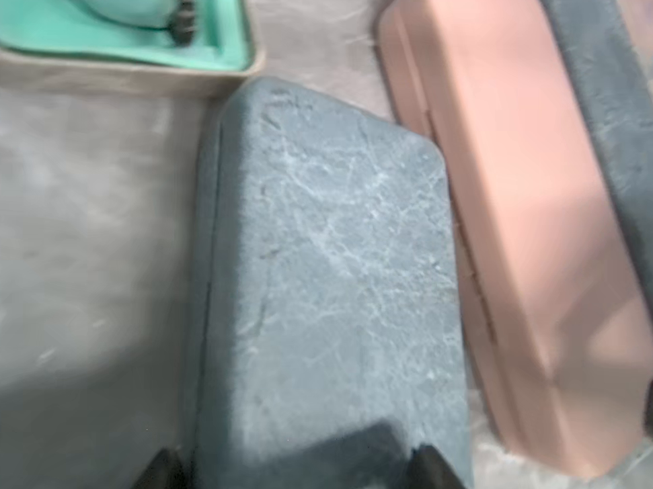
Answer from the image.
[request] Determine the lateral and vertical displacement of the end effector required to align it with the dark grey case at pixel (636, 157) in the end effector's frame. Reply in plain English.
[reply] Approximately 13.8 centimeters right and 2.3 centimeters up.
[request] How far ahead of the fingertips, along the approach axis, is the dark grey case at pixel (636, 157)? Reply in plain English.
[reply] About 11.5 centimeters along the axis.
